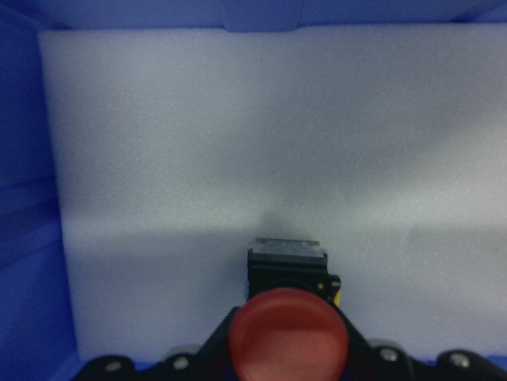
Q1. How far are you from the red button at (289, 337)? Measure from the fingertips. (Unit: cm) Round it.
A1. 4

